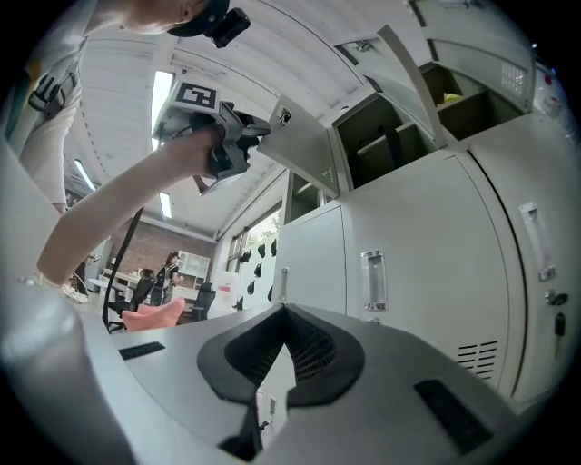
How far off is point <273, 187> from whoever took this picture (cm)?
200.7 centimetres
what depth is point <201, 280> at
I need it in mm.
3641 millimetres
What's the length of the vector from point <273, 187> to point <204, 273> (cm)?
351.5 centimetres
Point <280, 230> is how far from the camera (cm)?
55.9 centimetres
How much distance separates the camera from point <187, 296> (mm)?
3174 millimetres
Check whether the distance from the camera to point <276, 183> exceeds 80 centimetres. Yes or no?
Yes
